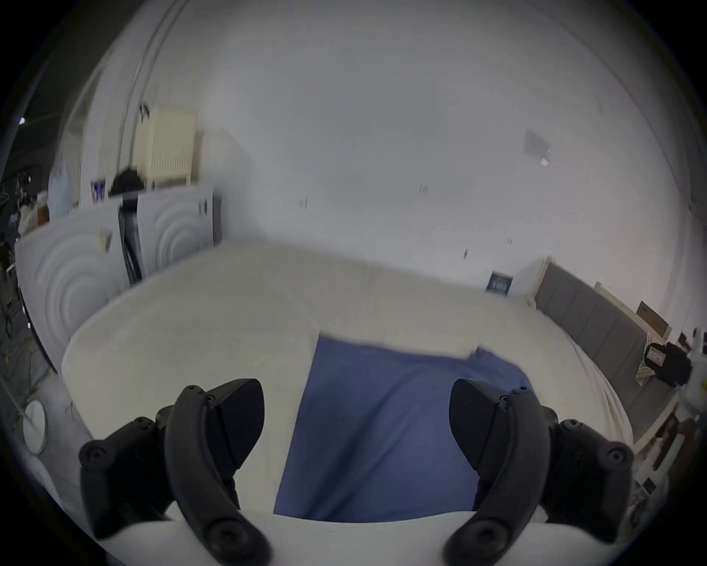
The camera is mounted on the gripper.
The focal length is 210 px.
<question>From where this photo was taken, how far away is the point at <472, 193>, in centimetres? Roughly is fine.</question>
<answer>98</answer>
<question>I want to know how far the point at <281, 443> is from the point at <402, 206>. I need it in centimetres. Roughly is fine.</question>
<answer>112</answer>
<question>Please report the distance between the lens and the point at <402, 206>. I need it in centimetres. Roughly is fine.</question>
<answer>107</answer>
